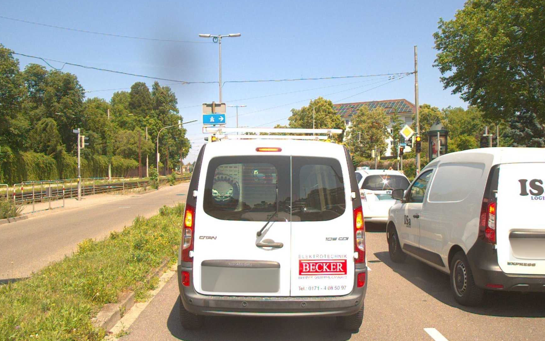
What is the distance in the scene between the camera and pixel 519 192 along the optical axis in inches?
215

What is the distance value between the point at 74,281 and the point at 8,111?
1755 inches

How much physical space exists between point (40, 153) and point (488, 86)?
45459 millimetres

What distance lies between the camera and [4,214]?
15431mm

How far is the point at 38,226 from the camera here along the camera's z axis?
47.3 feet

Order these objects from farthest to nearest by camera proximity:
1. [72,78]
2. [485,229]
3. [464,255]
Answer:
[72,78], [464,255], [485,229]

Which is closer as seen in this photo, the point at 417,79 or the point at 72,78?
the point at 417,79

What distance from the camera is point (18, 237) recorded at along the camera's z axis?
11914 mm

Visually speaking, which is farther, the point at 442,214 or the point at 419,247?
the point at 419,247

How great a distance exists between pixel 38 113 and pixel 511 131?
188 ft

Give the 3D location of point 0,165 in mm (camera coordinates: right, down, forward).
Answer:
(-23011, -436, 42940)

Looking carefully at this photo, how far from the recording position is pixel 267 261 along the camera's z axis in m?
4.37

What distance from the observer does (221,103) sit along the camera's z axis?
1122 inches

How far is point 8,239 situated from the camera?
11535 mm

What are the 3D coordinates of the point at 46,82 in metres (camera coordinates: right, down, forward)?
(-29.18, -10.85, 65.60)

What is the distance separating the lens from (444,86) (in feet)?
152

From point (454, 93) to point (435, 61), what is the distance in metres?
5.73

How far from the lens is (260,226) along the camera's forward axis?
14.3 ft

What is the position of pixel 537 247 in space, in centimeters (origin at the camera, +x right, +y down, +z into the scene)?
(279, 77, 538)

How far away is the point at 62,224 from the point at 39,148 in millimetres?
43931

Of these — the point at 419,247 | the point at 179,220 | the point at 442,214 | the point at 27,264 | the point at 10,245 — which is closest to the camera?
the point at 442,214

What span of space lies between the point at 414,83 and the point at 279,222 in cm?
3864

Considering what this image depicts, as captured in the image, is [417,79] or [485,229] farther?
[417,79]
